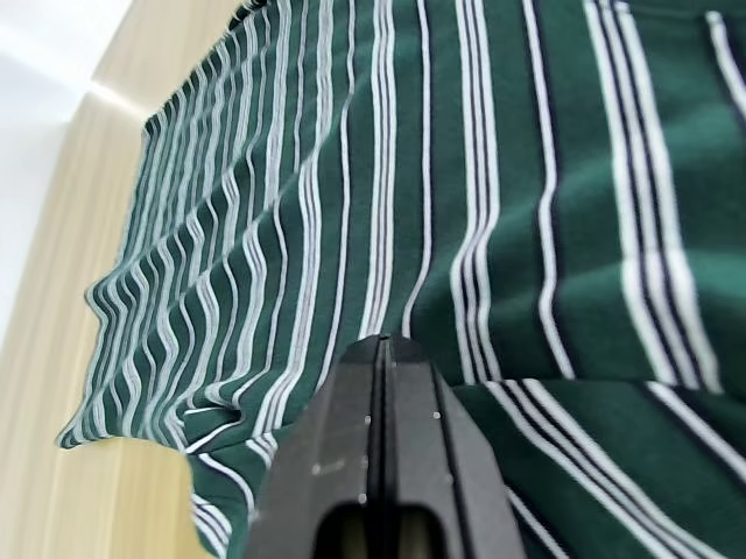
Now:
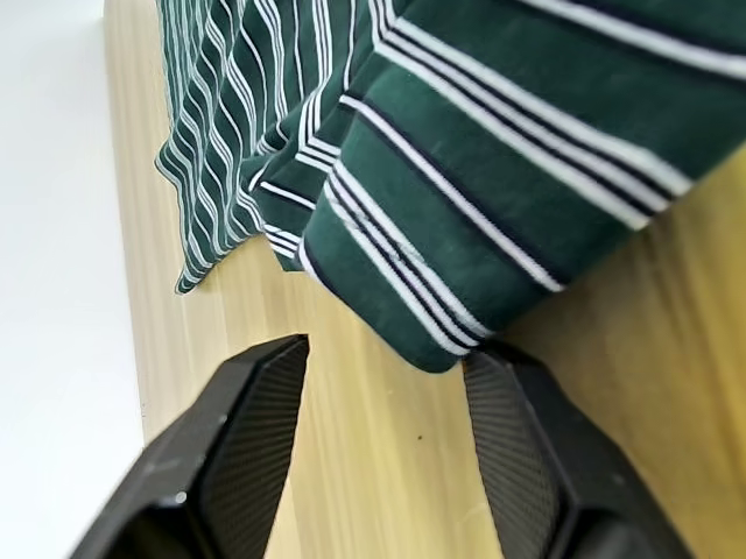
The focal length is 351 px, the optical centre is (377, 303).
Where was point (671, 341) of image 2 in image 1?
out of view
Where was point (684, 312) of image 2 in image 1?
out of view
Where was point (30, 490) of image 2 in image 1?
out of view
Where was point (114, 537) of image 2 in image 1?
on the gripper
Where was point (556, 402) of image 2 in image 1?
on the gripper
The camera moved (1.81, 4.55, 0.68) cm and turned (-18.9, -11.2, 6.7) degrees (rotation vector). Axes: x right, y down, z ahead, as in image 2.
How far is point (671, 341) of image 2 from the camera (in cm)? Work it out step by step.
Same point in image 1: out of view, so can't triangulate
Depth by eye ≈ 7.0 cm
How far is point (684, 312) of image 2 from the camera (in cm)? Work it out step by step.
Same point in image 1: out of view, so can't triangulate
Depth by eye ≈ 6.8 cm
